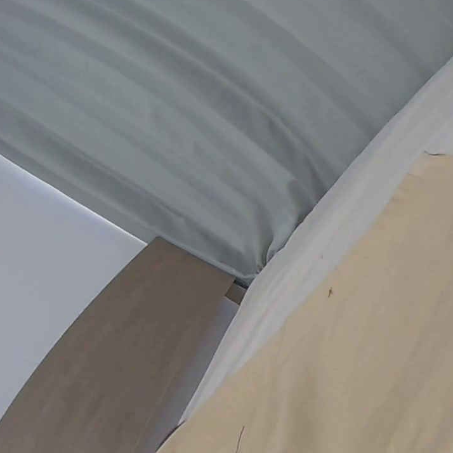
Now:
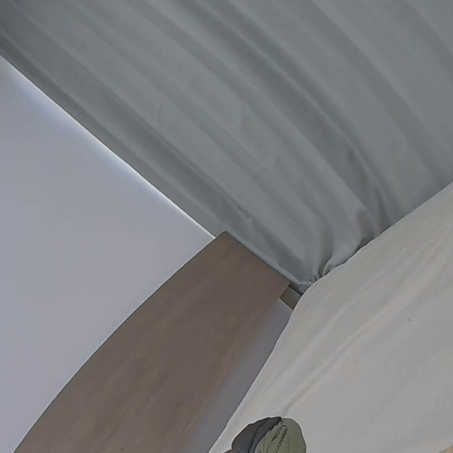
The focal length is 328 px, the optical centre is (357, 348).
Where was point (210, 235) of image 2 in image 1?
[143, 242]
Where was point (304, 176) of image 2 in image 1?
[225, 158]
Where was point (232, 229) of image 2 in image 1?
[164, 232]
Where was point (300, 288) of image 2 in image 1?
[245, 282]
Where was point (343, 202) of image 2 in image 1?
[271, 177]
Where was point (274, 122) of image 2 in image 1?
[183, 106]
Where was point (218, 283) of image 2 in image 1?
[154, 290]
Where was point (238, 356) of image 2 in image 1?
[182, 364]
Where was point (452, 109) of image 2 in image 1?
[368, 51]
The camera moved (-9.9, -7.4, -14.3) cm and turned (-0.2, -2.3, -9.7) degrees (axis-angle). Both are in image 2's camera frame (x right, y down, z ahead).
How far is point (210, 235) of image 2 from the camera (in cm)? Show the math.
In image 1: (143, 242)
Lens distortion: too large to triangulate
Depth ≈ 139.5 cm
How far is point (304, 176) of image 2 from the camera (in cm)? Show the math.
In image 1: (225, 158)
Lens distortion: too large to triangulate
Depth ≈ 115.2 cm
